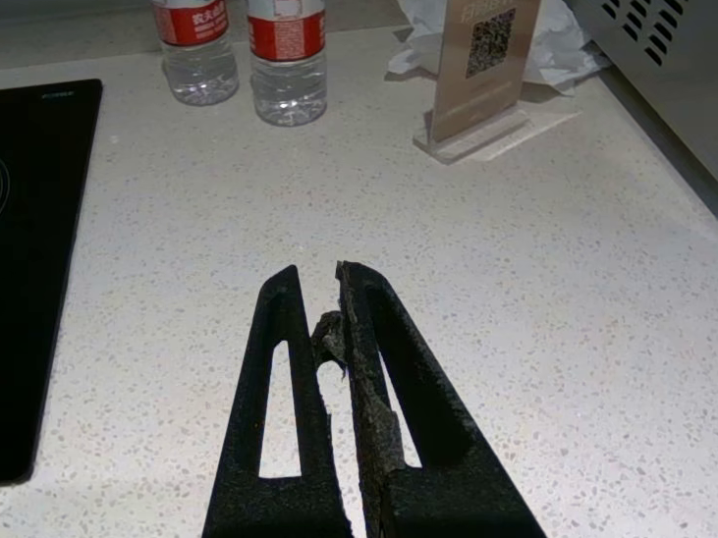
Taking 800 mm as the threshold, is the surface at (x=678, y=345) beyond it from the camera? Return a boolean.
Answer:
False
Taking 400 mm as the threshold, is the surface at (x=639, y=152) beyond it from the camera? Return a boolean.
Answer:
True
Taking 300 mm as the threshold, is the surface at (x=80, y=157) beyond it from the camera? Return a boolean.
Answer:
True
